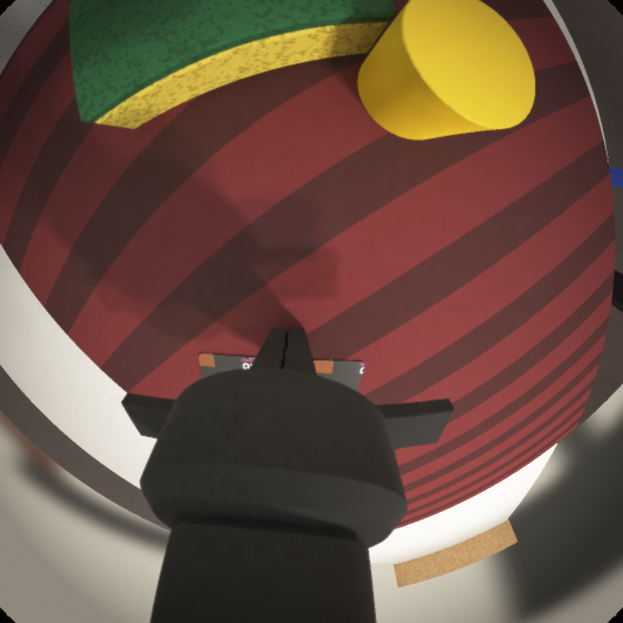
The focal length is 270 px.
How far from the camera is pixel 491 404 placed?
169mm

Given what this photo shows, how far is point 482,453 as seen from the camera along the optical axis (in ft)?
0.700

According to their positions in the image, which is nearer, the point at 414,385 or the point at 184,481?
the point at 184,481

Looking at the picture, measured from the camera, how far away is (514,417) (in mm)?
187

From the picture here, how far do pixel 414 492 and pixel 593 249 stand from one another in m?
0.294

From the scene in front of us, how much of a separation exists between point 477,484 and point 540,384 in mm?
210

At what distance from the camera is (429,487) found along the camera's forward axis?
24.1 centimetres

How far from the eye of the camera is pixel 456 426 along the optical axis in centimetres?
17.7

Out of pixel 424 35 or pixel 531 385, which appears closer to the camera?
pixel 424 35

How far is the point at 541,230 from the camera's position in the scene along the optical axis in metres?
0.103

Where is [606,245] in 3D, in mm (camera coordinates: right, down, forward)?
(220, -49, 106)

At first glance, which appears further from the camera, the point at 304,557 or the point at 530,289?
the point at 530,289

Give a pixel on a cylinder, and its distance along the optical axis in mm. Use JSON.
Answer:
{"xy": [445, 73], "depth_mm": 38}

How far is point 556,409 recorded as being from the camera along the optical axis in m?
0.200

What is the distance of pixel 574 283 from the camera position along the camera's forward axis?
12.0cm

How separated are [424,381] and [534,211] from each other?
0.379ft

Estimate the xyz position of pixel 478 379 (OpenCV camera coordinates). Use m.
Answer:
(0.113, 0.046, 0.152)

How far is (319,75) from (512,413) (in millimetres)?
276
